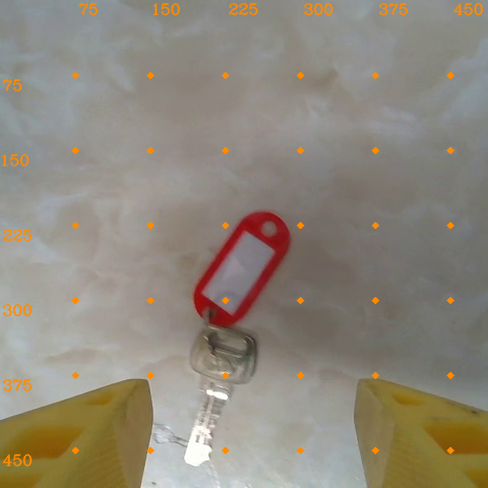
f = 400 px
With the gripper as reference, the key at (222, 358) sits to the left.
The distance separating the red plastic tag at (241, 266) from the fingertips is 0.070 metres.
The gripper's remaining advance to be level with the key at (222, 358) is 0.052 metres.
